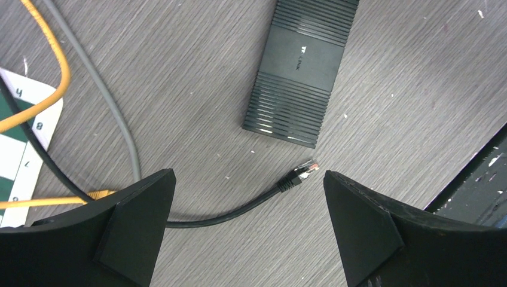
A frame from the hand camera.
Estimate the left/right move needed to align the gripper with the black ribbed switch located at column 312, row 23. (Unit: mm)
52 millimetres right.
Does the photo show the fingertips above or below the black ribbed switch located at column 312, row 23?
Below.
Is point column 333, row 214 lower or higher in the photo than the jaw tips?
Lower.
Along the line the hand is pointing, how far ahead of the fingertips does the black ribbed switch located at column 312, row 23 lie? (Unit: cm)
12.8 centimetres.
